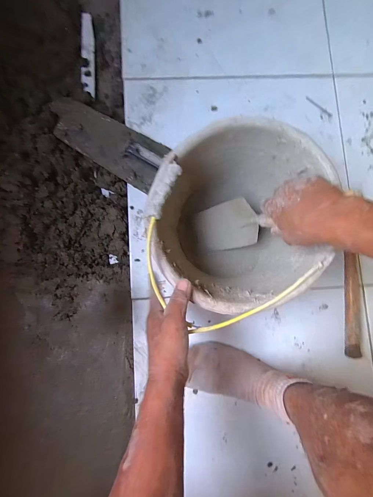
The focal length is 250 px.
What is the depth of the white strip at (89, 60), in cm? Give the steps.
Edge pixels: (88, 13), (88, 93)
Physical size ≈ 19.5 cm
Size in the image = 93 - 13 = 80 px
Depth = focal length · physical size / size in the image = 250 · 19.5 / 80 = 60.9 cm
